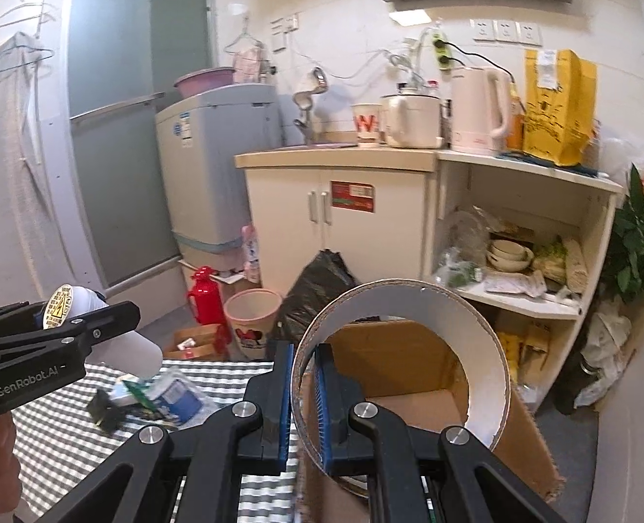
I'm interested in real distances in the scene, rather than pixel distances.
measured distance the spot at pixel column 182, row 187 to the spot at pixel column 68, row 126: 26.0 inches.
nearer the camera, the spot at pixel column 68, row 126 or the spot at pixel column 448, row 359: The spot at pixel column 448, row 359.
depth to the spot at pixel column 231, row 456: 2.3 inches.
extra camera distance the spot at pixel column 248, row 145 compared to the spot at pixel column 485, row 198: 8.3 inches.
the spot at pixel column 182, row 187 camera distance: 47.5 inches.
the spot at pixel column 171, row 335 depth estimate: 53.1 inches.
